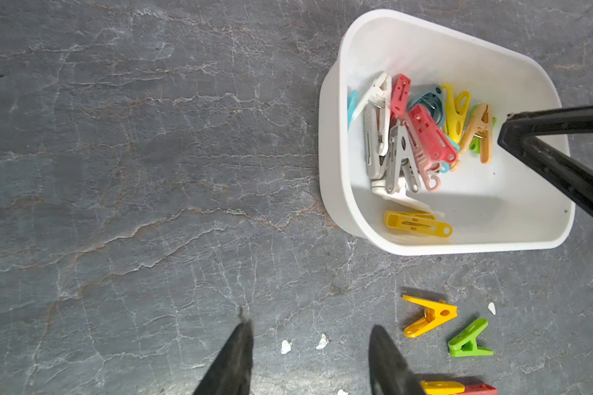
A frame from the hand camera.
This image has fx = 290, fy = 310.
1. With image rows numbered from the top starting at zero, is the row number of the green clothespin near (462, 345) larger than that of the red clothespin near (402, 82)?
yes
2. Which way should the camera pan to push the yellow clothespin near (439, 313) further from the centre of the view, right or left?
left
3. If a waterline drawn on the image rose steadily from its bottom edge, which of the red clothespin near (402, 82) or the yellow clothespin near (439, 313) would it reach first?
the yellow clothespin
